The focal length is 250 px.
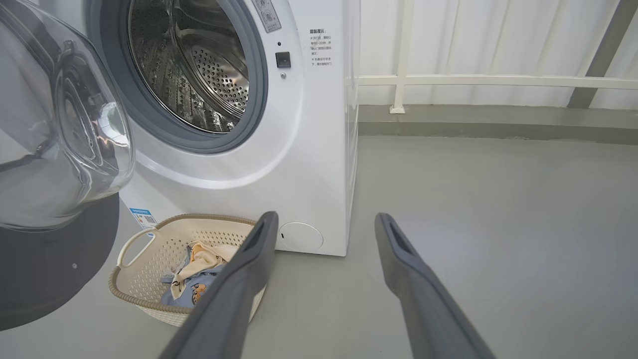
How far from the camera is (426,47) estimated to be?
102.1cm

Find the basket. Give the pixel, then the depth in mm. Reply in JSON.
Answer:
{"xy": [124, 289], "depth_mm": 442}

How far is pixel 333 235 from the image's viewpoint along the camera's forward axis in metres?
0.528

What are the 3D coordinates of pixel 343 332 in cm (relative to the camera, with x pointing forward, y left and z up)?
(45.2, -4.7, -28.3)

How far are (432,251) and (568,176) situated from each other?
59.9 cm

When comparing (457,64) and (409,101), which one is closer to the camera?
(457,64)

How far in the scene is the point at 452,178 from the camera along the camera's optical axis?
819 millimetres

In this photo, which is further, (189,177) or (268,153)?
(189,177)

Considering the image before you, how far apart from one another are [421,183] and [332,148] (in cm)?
51.9

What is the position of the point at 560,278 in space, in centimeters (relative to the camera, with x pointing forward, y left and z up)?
(49.7, -51.2, -20.9)

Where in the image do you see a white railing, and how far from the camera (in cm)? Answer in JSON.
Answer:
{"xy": [498, 80], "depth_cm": 100.9}

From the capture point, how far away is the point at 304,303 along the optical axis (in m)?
0.505

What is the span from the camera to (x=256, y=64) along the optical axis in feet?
1.192

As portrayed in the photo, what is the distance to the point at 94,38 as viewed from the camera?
1.252 feet

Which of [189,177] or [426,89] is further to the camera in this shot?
[426,89]

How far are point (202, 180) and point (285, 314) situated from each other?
326mm

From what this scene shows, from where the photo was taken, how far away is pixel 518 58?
0.980 m

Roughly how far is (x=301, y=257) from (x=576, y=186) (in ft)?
2.833

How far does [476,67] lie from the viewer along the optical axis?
1.030m
